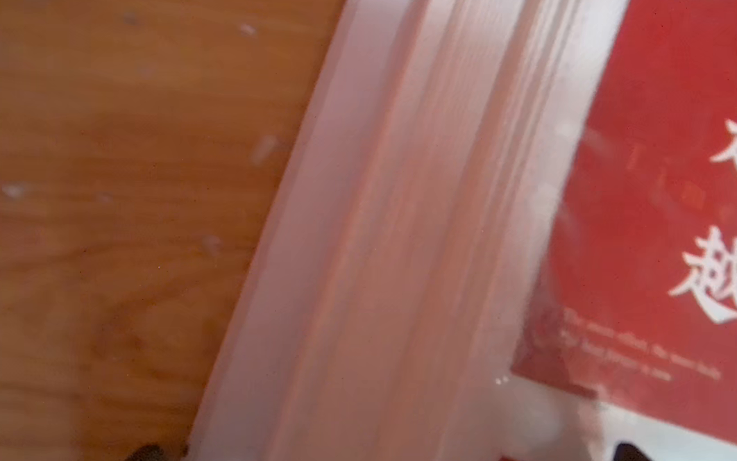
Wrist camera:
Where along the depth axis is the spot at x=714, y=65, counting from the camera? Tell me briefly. The z-distance from the camera to the spot at x=714, y=65 is 10.3 cm.
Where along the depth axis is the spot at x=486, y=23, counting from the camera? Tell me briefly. The z-distance from the camera to the spot at x=486, y=23 is 9.6 cm.
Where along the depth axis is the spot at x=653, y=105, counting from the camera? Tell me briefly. The z-distance from the camera to the spot at x=653, y=105 is 10.1 cm.
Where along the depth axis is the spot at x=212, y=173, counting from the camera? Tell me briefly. The z-distance from the camera to the spot at x=212, y=173 is 9.3 cm.
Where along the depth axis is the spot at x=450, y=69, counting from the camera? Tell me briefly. The z-distance from the camera to the spot at x=450, y=69 is 9.5 cm.
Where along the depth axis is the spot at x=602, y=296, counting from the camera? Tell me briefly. The z-distance from the camera to the spot at x=602, y=296 is 10.2 cm.
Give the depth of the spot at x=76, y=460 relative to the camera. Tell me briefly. The distance from the camera to the spot at x=76, y=460 is 9.3 cm.
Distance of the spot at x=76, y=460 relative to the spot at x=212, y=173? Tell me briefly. The real-world distance between the spot at x=212, y=173 and the spot at x=76, y=460 is approximately 5.8 cm.
